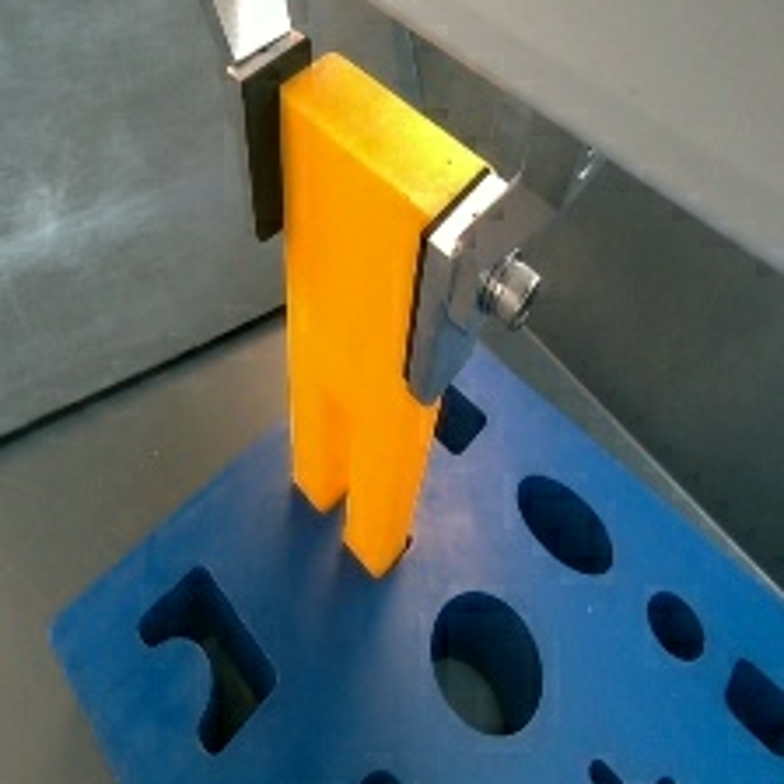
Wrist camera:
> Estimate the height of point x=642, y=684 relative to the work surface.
Approx. 1.9 inches
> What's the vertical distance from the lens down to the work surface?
Approx. 9.9 inches
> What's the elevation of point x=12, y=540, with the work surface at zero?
Approx. 0.0 inches
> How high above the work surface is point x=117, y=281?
Approx. 1.4 inches
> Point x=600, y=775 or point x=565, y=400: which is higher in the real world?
Point x=600, y=775
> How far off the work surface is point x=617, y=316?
Approx. 1.5 inches
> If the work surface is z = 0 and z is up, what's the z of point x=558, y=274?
Approx. 1.3 inches
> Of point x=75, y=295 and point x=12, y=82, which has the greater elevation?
Point x=12, y=82
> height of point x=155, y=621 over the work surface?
Approx. 1.6 inches
